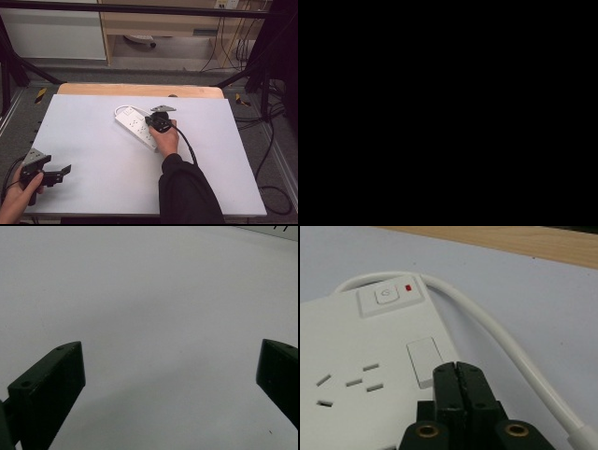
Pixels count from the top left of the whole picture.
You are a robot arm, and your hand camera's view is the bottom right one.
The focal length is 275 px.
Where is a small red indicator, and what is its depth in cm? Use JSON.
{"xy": [409, 288], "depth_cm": 16.4}
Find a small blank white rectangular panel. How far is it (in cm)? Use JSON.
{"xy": [424, 361], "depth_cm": 12.8}
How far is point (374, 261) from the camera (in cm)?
23.9
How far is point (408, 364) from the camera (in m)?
0.129
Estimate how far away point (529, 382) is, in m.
0.119
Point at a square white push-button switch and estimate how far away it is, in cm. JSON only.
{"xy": [383, 296], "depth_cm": 16.1}
